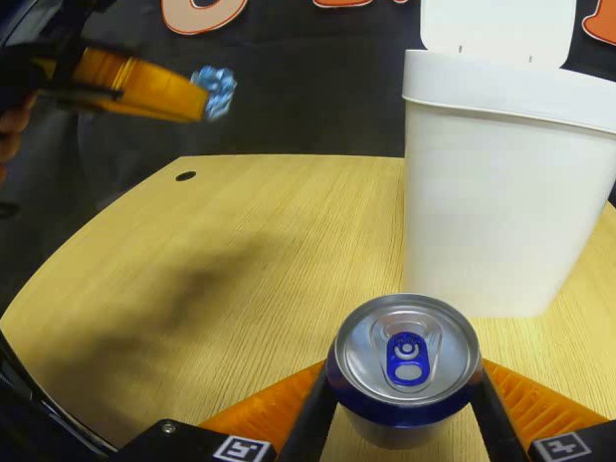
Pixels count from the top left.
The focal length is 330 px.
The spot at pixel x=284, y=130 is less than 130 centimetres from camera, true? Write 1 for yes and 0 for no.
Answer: 1
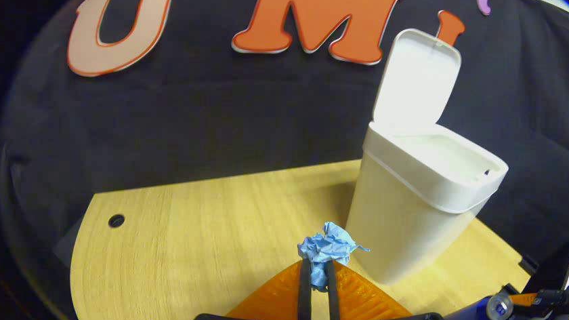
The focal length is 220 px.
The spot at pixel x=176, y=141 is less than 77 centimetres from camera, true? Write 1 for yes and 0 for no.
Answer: 1
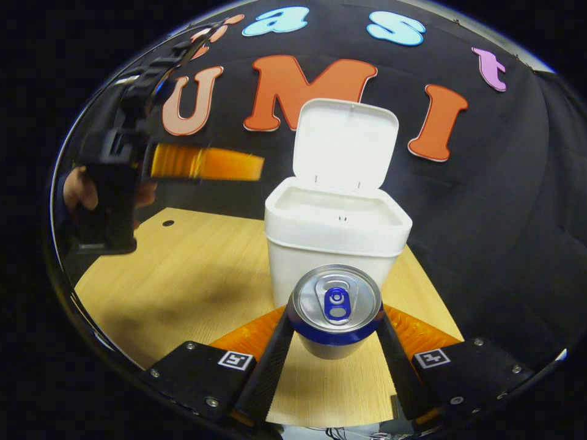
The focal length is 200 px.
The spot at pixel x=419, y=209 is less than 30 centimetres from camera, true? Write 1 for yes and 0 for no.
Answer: 0
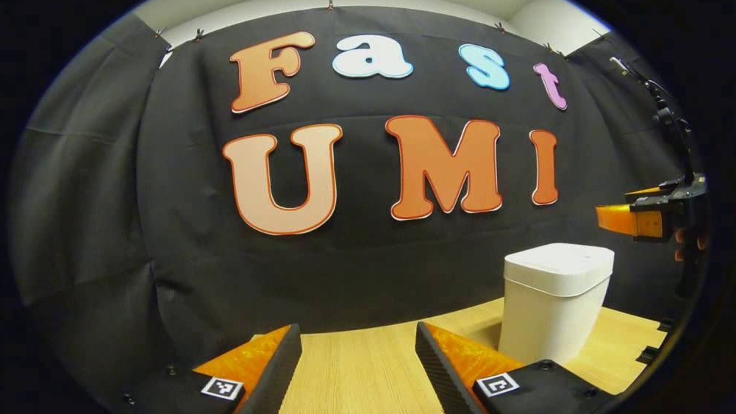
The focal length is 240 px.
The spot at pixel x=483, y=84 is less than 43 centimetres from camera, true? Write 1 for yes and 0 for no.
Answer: 0
